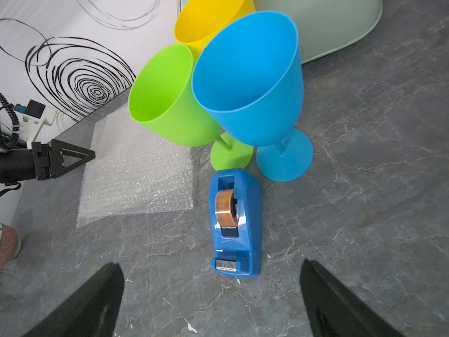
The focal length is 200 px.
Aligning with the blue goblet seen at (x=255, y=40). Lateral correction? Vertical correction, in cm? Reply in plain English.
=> 3.6 centimeters to the right and 9.5 centimeters up should do it.
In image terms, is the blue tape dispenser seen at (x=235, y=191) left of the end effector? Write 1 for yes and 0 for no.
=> 0
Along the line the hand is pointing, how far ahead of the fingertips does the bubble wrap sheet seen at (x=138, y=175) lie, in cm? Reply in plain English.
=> About 28.5 centimeters, forward only.
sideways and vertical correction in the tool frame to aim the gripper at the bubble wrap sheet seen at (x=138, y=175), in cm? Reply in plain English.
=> The in-plane displacement from the gripper axis to the bubble wrap sheet seen at (x=138, y=175) amounts to 15.2 centimeters to the left and 12.6 centimeters down.
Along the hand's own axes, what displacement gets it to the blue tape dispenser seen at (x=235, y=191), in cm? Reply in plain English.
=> The hand-frame displacement from the fingertips to the blue tape dispenser seen at (x=235, y=191) is 2.7 centimeters to the right, 5.3 centimeters down and 13.4 centimeters forward.
